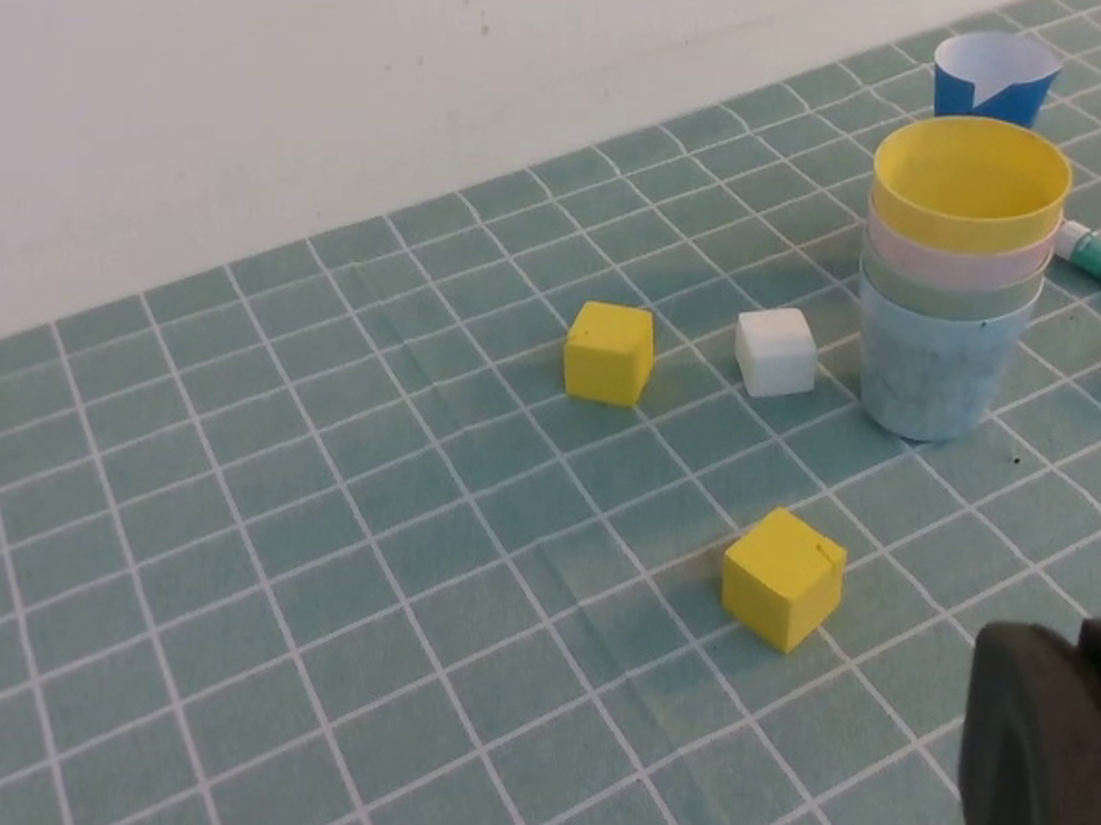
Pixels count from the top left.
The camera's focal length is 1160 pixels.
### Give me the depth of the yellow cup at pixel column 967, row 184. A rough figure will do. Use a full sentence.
The camera is separated from the yellow cup at pixel column 967, row 184 by 506 mm.

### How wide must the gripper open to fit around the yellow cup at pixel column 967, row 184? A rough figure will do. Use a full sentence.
A gripper closing on the yellow cup at pixel column 967, row 184 needs an opening of about 75 mm.

